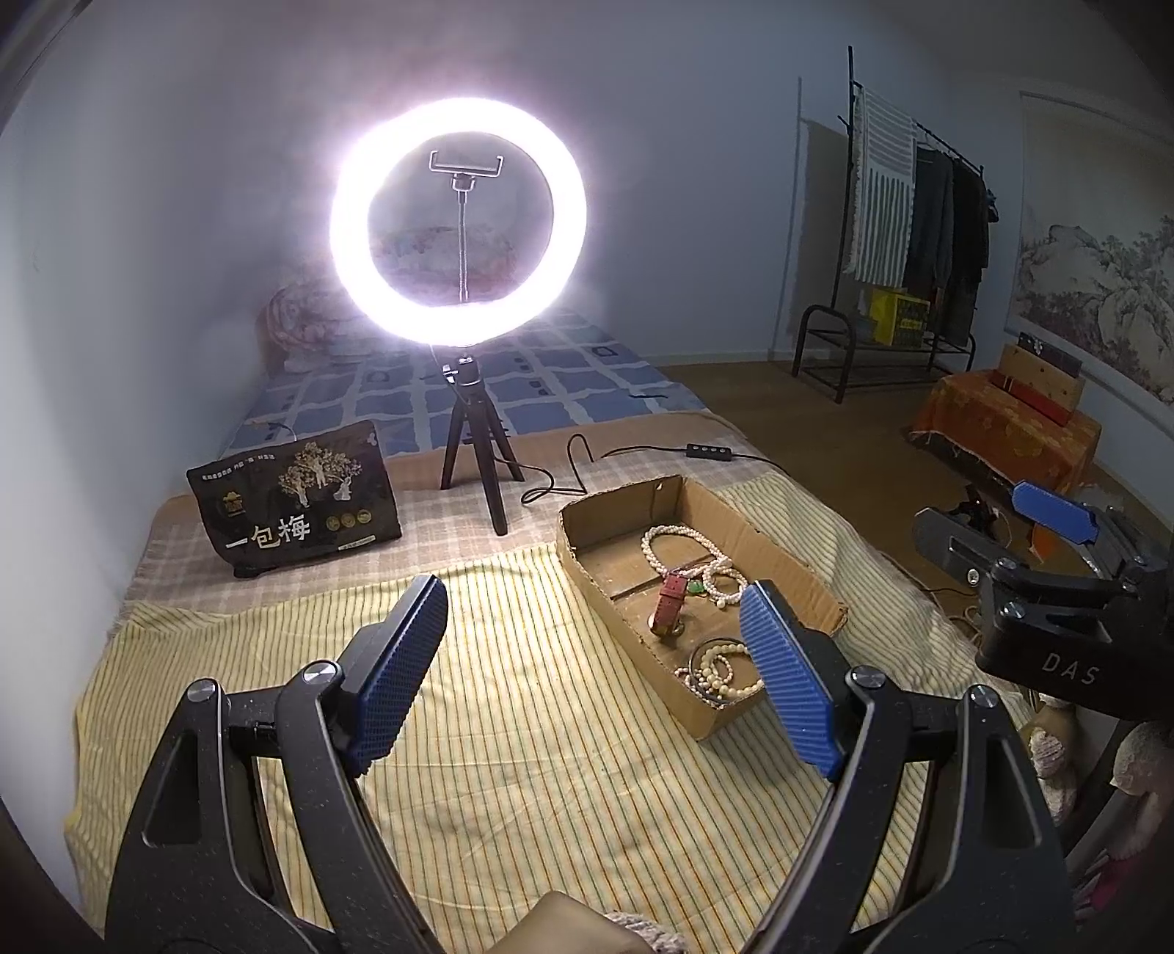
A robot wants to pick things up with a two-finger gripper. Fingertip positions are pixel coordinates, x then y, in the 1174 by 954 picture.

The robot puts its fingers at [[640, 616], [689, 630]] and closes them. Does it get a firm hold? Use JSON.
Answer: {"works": true}

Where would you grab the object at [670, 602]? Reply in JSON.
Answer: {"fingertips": [[645, 608], [690, 621]]}

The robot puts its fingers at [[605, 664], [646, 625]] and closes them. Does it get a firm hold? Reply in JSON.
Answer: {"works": true}

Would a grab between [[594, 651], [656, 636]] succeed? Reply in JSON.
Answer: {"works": true}

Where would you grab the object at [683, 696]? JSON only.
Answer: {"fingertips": [[627, 688], [661, 648]]}

